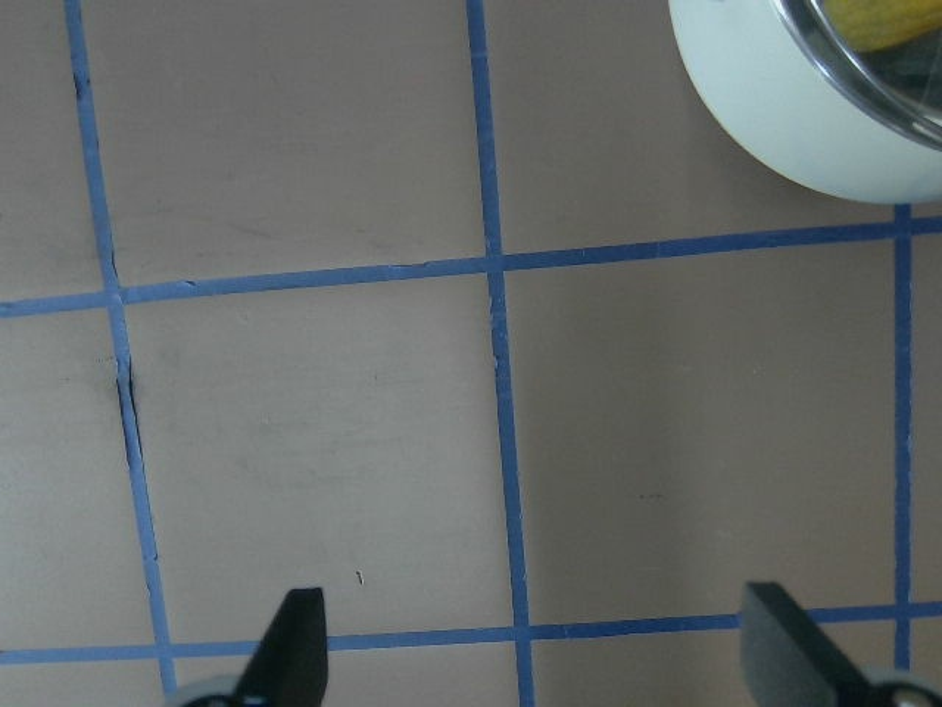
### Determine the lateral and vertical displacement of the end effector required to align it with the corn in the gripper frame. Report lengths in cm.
17.7 centimetres right, 19.7 centimetres up

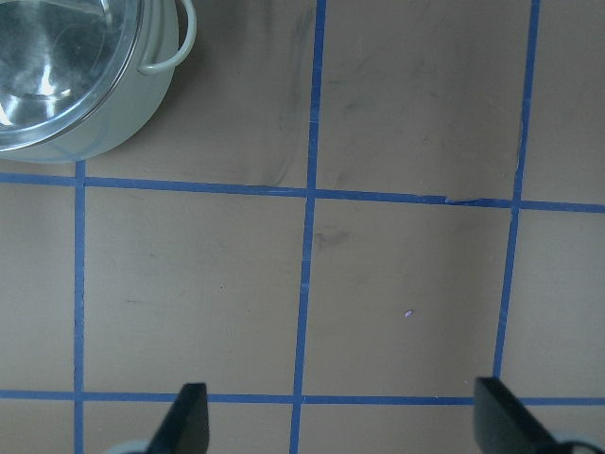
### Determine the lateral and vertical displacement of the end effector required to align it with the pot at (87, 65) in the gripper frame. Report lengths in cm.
20.3 centimetres left, 17.8 centimetres up

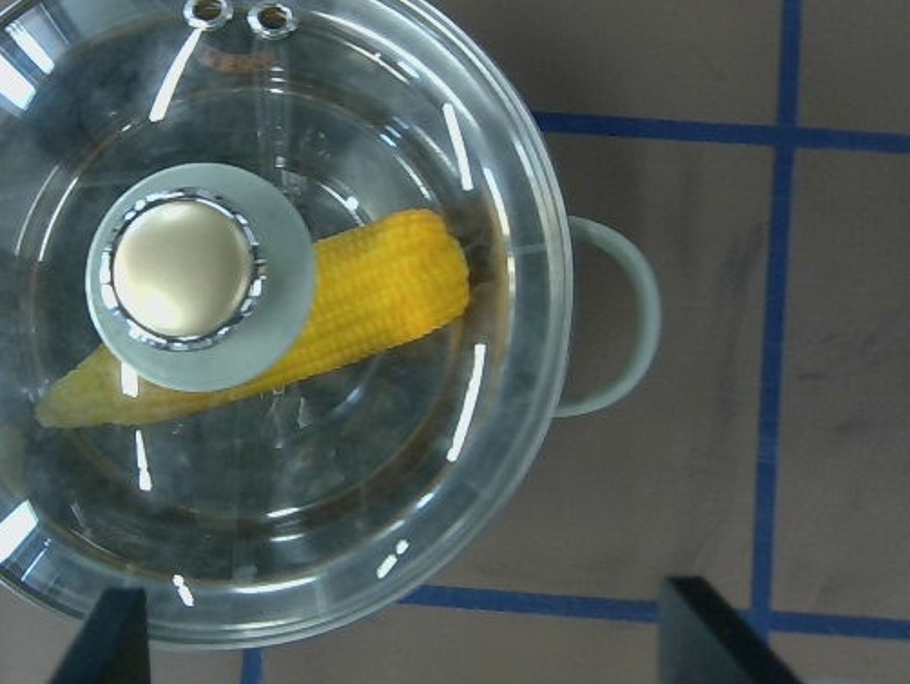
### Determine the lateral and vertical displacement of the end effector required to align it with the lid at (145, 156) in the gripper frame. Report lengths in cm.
9.3 centimetres left, 9.6 centimetres up

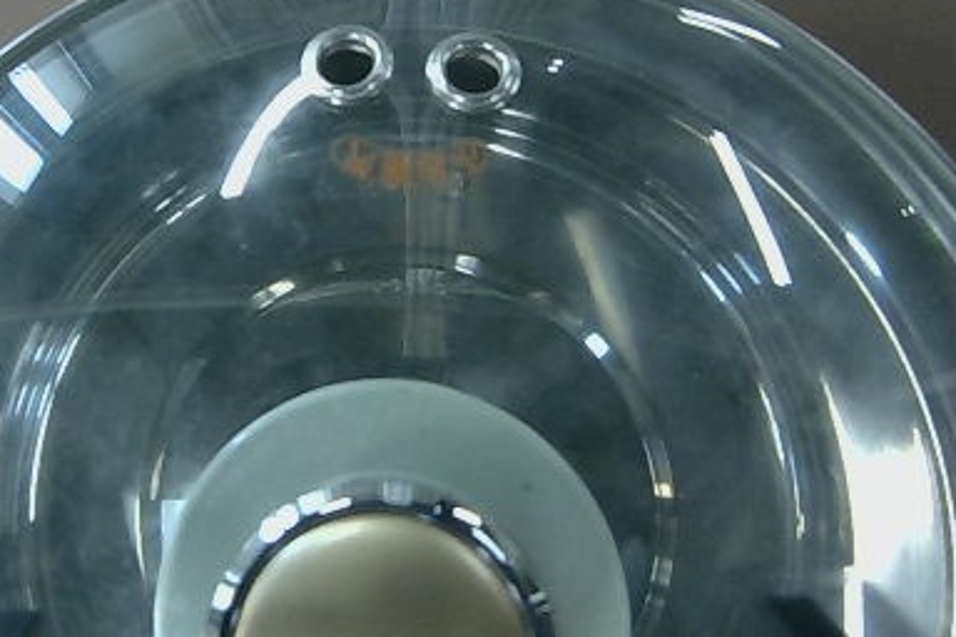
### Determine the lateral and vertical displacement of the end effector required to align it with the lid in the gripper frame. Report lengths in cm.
1.7 centimetres right, 6.1 centimetres up

